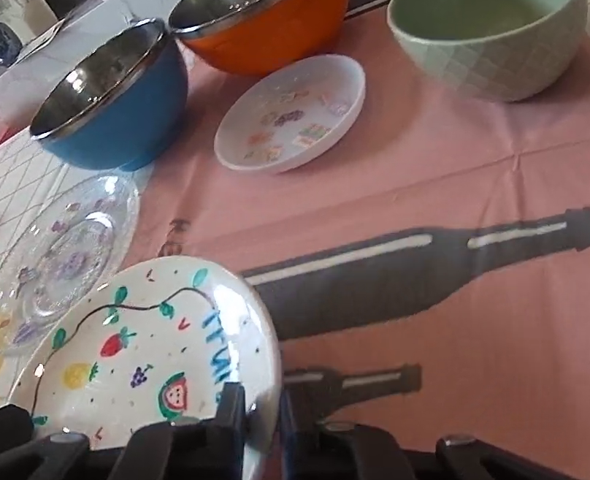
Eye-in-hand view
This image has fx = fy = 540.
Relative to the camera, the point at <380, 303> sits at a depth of 21.1 centimetres.
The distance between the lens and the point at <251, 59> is 32.8 centimetres.
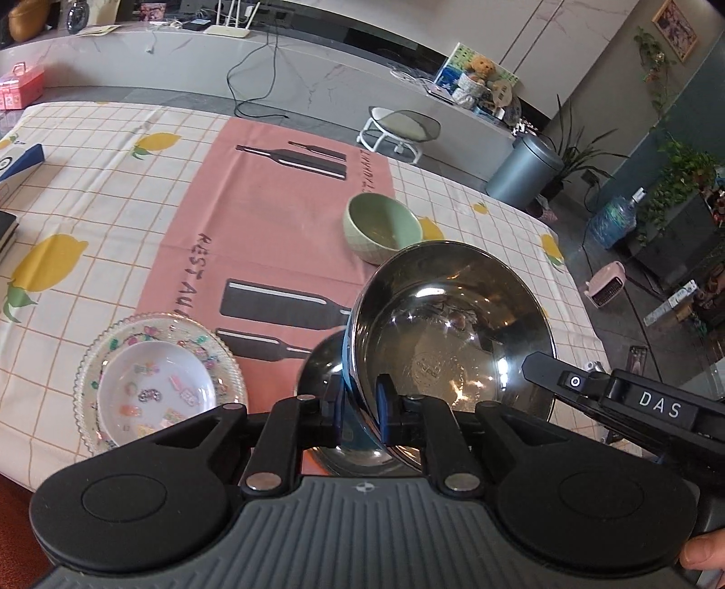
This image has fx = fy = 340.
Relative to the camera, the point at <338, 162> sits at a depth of 50.6 centimetres.
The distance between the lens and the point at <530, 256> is 58.9 centimetres.
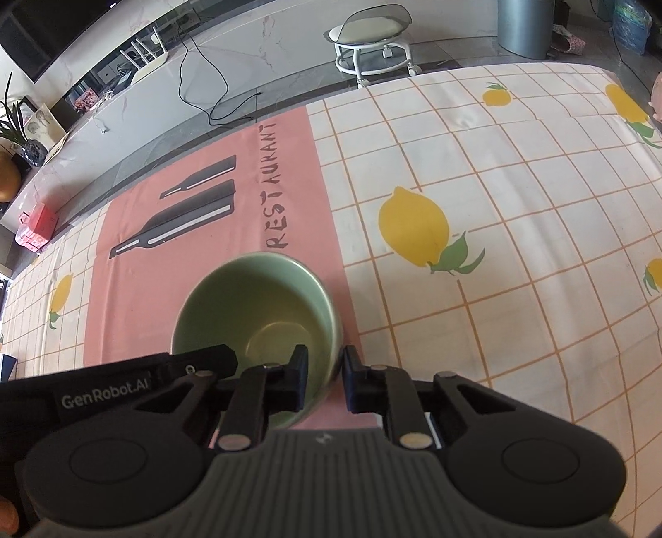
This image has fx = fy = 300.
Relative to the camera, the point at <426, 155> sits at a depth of 22.6 centimetres.
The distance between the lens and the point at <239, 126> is 100.1 centimetres.
